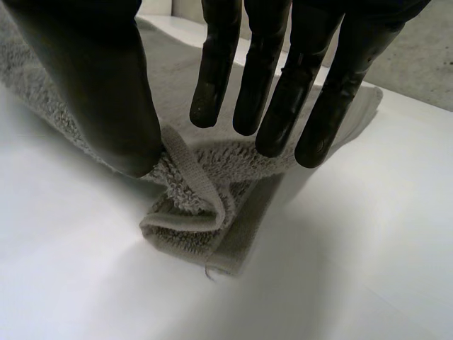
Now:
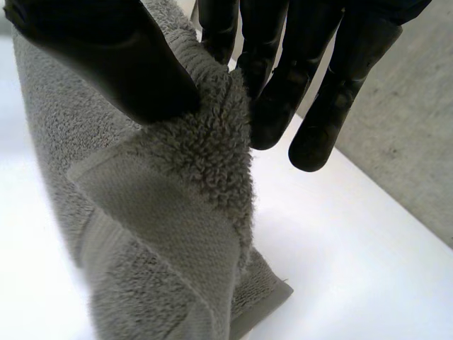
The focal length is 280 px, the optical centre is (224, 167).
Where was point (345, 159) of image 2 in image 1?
[392, 92]
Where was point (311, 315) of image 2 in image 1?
out of view
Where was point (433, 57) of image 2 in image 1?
out of view
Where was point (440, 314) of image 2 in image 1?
out of view
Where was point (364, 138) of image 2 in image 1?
[409, 62]
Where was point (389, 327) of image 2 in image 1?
out of view
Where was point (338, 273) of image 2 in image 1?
out of view
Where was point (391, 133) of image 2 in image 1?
[441, 45]
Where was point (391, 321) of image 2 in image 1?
out of view
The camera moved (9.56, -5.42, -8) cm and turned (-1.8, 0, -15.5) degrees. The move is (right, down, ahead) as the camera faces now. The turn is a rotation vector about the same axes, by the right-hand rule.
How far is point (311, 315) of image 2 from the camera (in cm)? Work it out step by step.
Same point in image 1: out of view, so can't triangulate
Depth by eye ≈ 32.1 cm
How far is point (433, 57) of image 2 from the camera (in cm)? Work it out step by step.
Same point in image 1: out of view, so can't triangulate
Depth by eye ≈ 50.8 cm
